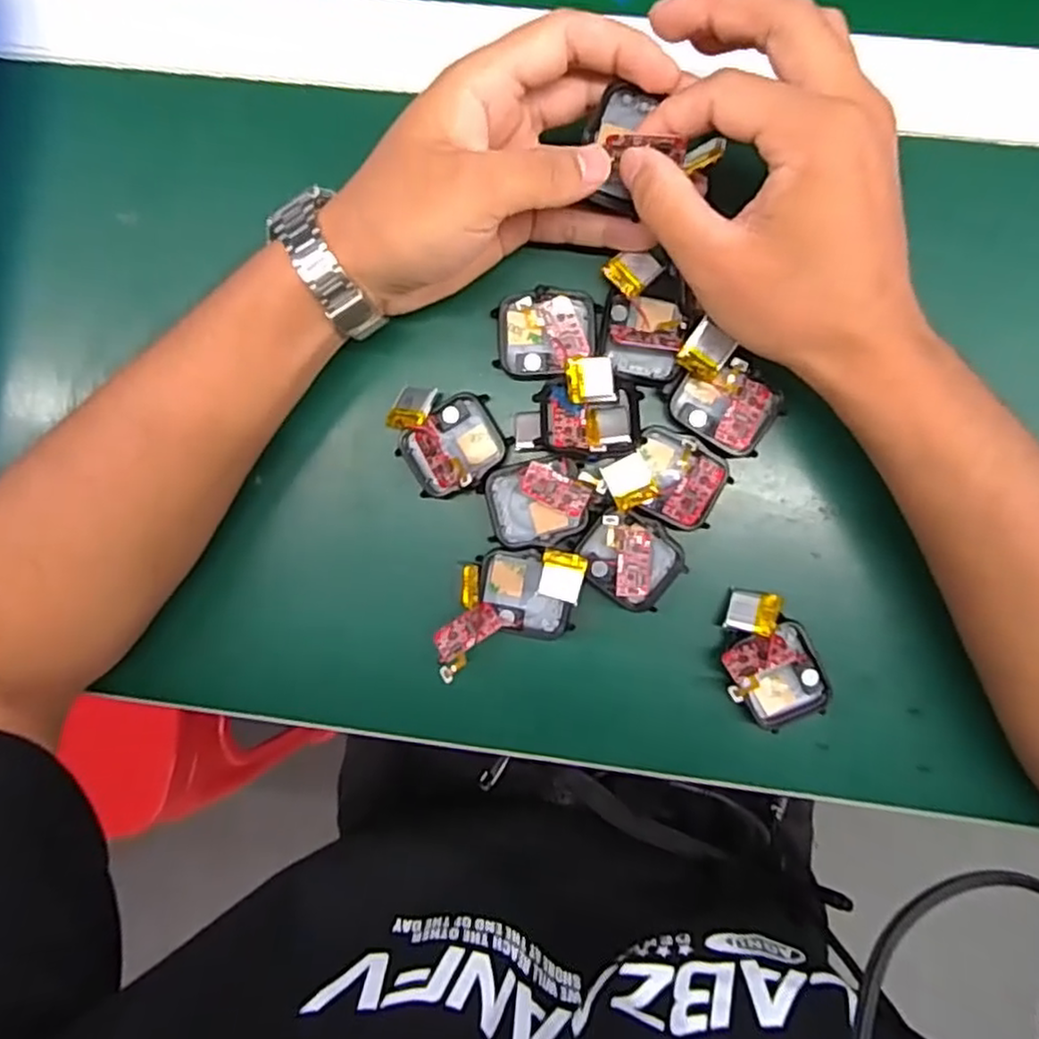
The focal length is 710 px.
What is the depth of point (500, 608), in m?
0.309
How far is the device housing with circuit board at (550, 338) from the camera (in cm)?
31.7
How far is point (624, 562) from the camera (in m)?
0.315
